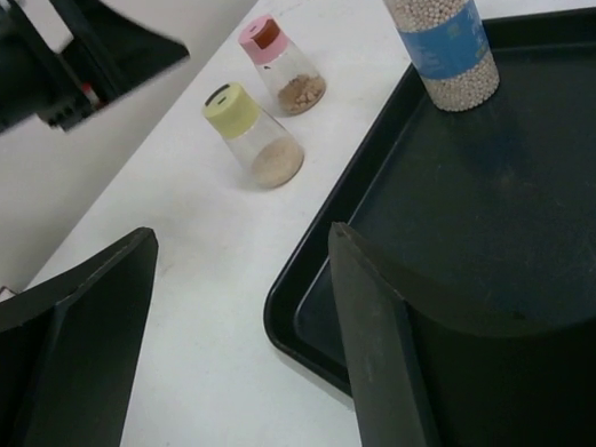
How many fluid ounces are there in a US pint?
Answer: There are 16 fluid ounces in a US pint.
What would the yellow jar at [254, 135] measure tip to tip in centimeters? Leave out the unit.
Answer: 11.6
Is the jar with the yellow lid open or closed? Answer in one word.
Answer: Closed
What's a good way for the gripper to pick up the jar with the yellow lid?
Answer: Grip gently around its sides
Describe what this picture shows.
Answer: A gripper's dark fingers reach over a white surface holding two small clear jars with pink and yellow lids, next to a black tray with a container of pale beads with a blue band.
